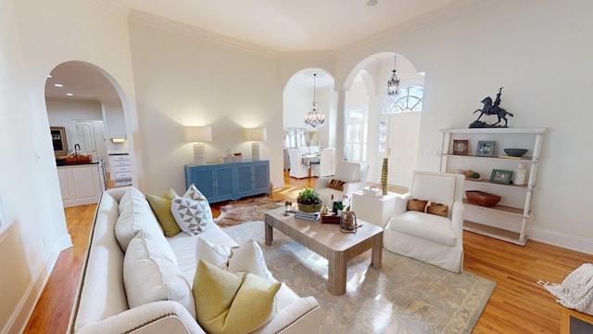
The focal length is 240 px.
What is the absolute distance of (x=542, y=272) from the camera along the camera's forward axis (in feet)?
7.89

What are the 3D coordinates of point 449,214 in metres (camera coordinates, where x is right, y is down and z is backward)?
(1.81, 0.56, -2.78)

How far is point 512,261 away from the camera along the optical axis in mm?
2605

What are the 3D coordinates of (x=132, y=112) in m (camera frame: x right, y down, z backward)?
(-2.59, -0.86, -3.73)

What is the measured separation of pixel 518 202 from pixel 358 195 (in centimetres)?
214

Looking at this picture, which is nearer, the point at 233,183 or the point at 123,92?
the point at 123,92

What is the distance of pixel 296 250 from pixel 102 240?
1940mm

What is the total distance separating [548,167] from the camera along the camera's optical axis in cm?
293

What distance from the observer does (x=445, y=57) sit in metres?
3.59

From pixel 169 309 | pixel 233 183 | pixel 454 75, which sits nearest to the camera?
pixel 169 309

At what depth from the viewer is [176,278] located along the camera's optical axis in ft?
3.14

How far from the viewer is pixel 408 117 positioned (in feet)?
19.2

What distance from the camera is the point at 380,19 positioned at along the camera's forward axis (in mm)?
3779

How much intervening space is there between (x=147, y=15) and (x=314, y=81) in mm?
5354

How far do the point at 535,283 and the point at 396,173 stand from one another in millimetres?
4106

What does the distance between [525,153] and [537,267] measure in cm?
141

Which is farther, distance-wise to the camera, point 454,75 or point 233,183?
point 233,183

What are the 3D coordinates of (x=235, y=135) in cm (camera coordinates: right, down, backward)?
(-129, -66, -499)

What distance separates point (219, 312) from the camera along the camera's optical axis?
3.18 ft

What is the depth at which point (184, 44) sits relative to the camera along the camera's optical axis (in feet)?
13.6

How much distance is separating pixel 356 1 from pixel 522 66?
2292 mm

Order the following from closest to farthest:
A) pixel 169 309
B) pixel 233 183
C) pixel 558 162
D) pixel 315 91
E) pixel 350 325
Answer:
pixel 169 309 < pixel 350 325 < pixel 558 162 < pixel 233 183 < pixel 315 91

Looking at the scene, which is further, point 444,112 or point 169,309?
point 444,112
